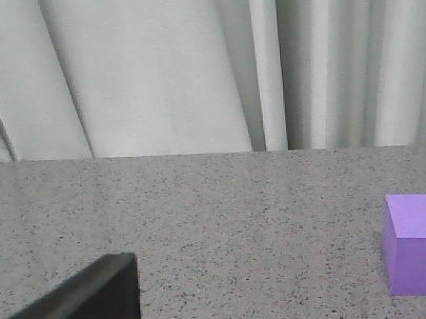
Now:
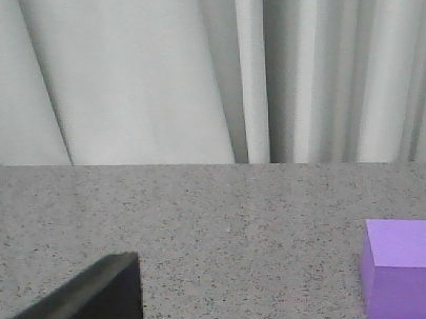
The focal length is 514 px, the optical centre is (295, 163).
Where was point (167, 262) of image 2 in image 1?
[190, 245]
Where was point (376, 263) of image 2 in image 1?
[398, 235]
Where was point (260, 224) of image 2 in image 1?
[280, 208]
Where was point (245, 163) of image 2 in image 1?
[263, 151]
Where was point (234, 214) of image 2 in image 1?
[254, 198]
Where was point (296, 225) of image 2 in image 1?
[316, 208]
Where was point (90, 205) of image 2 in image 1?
[113, 195]
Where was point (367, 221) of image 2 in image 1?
[387, 196]
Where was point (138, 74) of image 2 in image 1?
[155, 65]
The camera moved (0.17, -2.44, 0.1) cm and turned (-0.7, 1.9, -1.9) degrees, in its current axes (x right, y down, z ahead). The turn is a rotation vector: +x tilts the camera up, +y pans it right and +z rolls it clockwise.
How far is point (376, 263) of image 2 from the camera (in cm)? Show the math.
Match in image 1: (398, 235)
Lens distortion: small
With the camera's turn undone = (398, 235) rotated by (0.7, -1.9, 1.9) degrees = (378, 231)
Shift in y = 231 - 263 = -32 px
Pixels from centre = 231 - 163 = 68 px
Depth = (focal length × move down - pixels from centre × move ahead) / shift = (514 × (-2.44) - 68 × 0.1) / (-32) = (-1254.16 - 6.8) / (-32) = -1260.96 / (-32) = 39.4 cm
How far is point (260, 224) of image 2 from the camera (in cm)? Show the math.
Match in image 1: (280, 208)
Lens distortion: small
With the camera's turn undone = (280, 208) rotated by (0.7, -1.9, 1.9) degrees = (262, 201)
Shift in y = 201 - 224 = -23 px
Pixels from centre = 201 - 163 = 38 px
Depth = (focal length × move down - pixels from centre × move ahead) / shift = (514 × (-2.44) - 38 × 0.1) / (-23) = (-1254.16 - 3.8) / (-23) = -1257.96 / (-23) = 54.7 cm
